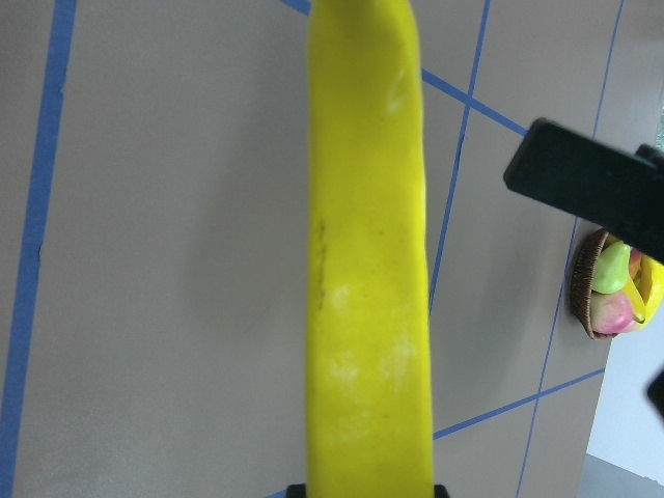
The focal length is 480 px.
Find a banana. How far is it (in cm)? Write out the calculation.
Position in the image: (369, 441)
Endpoints: (309, 249), (424, 248)
Apparent span = √((424 - 309)² + (249 - 248)²) = 115 px
Actual span ≈ 3.2 cm
Depth = focal length × actual span / apparent span = 480 × 3.2 / 115 = 13.4 cm
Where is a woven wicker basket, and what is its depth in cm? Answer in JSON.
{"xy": [591, 248], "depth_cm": 82.8}
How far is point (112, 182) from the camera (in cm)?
27.8
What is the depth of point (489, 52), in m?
0.53
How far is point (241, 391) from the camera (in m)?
0.37
